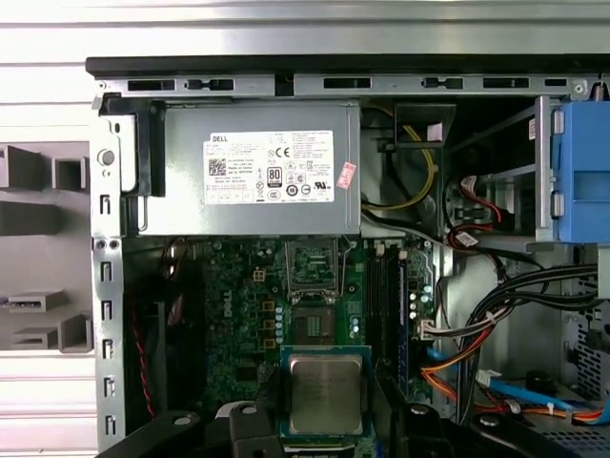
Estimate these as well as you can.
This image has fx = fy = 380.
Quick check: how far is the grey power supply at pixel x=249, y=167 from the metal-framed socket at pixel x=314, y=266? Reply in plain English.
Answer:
approx 7 inches
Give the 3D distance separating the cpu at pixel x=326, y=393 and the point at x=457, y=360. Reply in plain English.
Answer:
That's roughly 8 inches.
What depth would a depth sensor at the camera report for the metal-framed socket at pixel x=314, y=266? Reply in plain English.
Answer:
The metal-framed socket at pixel x=314, y=266 sits about 15 inches away.
